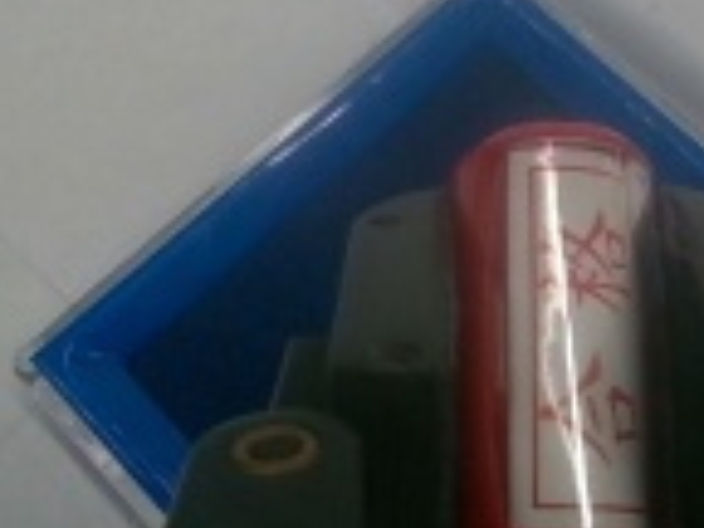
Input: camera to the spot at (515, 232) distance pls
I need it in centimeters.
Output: about 10.0 centimeters
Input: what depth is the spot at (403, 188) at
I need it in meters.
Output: about 0.142 meters
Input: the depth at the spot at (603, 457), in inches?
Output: about 3.6 inches
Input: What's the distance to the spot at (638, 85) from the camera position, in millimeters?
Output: about 143 millimeters
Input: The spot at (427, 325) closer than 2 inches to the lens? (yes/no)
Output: no
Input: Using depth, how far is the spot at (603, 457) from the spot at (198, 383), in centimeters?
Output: about 6.0 centimeters
